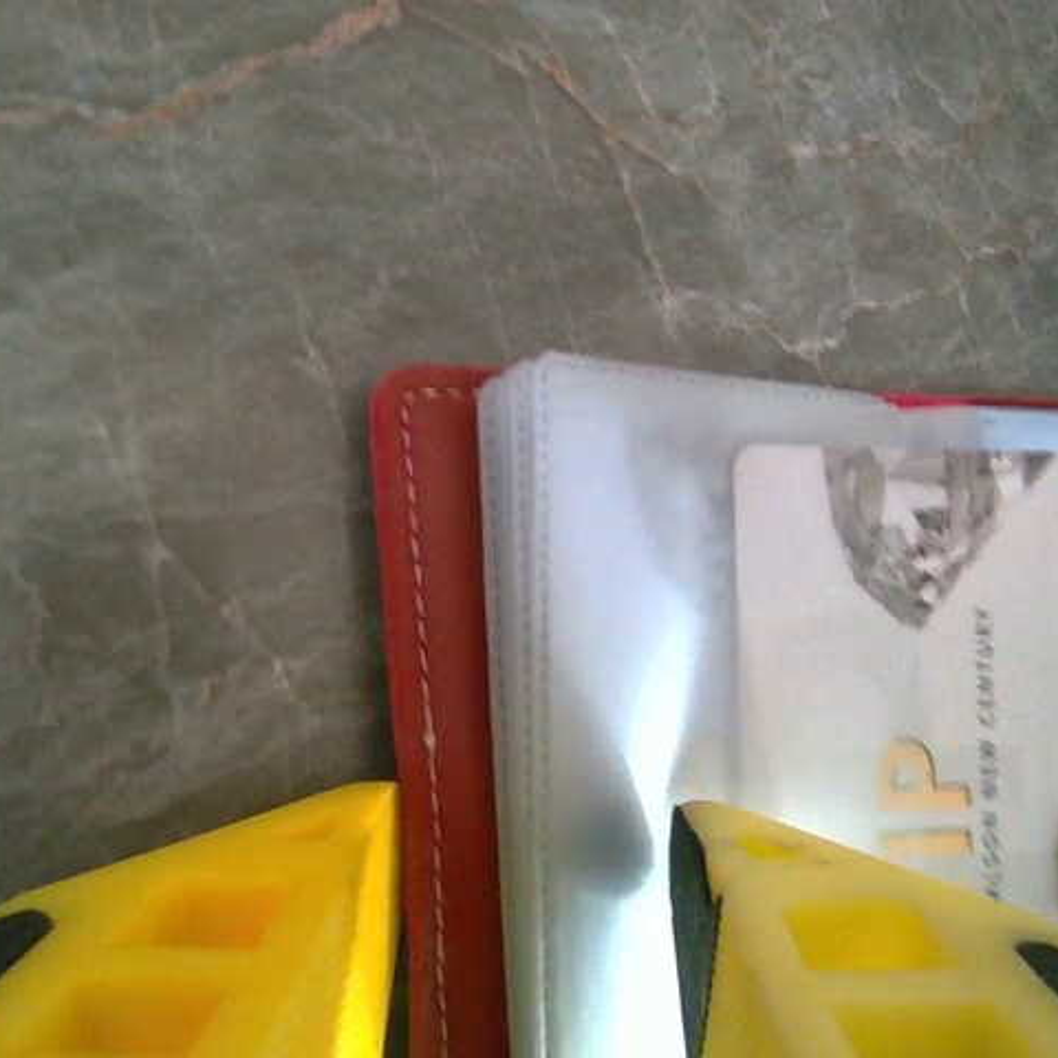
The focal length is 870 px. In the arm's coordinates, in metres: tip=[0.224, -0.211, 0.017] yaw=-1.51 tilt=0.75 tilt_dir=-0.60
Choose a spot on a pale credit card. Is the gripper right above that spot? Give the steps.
Pale credit card: at (944, 644)
Where the gripper would land: (535, 851)
Error right in the image ≈ 0.053 m
Error up in the image ≈ 0.021 m
Image right, in the arm's axes = (cos(yaw), sin(yaw)) = (cos(-1.51), sin(-1.51)) = (0.061, -0.998)
Image up, in the arm's axes = (-sin(yaw), cos(yaw)) = (0.998, 0.061)
Move = error right × image right + error up × image up = 0.053 × (0.061, -0.998) + 0.021 × (0.998, 0.061) = (0.024, -0.052) m
Goal = tip + move = (0.224, -0.211) + (0.024, -0.052) = (0.248, -0.263) m
Distance to move = √(0.024² + (-0.052)²) = 0.057 m
Lined up (within 0.02 m)? 0.057 ≥ 0.02, so no
